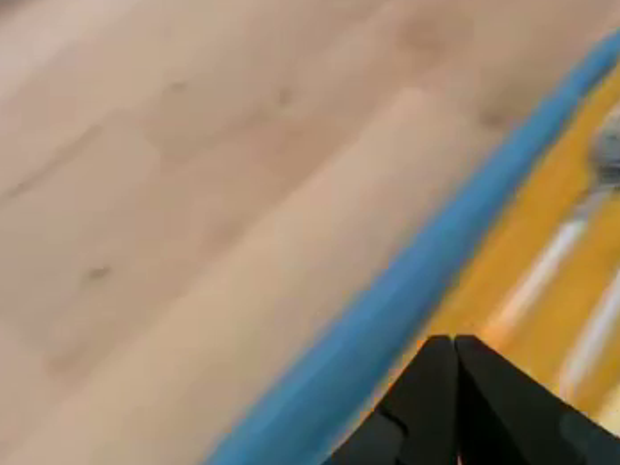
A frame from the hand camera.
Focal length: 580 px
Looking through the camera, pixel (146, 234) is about 25.1 cm away.
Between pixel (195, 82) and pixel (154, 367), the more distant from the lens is pixel (195, 82).
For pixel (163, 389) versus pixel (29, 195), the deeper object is pixel (29, 195).
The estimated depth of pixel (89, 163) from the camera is 27.1 cm.
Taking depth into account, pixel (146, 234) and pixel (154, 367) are 5.8 cm apart.
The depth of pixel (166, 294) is 23.7 cm.
